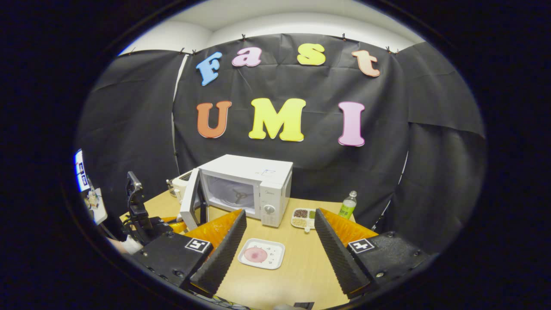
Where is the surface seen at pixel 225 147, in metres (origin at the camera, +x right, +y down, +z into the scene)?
(-0.377, -0.096, 0.934)

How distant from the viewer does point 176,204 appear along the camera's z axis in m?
0.64

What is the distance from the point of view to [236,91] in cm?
82.0

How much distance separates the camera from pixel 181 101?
0.91 m

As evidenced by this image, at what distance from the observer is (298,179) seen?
895 mm

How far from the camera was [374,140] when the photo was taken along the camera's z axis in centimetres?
70.2

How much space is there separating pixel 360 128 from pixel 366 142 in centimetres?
10.4

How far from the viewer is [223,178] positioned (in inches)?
22.07

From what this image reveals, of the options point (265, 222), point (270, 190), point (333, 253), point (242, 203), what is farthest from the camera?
point (242, 203)

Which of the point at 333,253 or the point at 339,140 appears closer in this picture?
the point at 333,253

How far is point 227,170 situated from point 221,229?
526 mm

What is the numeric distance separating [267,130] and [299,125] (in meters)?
0.21

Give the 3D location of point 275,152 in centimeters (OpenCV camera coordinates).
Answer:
(-1.5, -4.5, 90.3)

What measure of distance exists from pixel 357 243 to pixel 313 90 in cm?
90.9

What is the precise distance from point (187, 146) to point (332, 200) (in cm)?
123.3

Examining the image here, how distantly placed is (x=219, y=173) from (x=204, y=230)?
0.51m

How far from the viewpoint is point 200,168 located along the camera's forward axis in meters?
0.58

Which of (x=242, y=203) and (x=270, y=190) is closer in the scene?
(x=270, y=190)

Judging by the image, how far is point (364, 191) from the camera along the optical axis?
79.2 centimetres

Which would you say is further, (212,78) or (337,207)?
(212,78)

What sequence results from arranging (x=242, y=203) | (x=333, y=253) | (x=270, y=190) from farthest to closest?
(x=242, y=203) > (x=270, y=190) > (x=333, y=253)

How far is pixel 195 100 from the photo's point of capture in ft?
2.89

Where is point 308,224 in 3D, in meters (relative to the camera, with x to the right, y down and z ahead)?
(0.141, 0.344, 0.557)
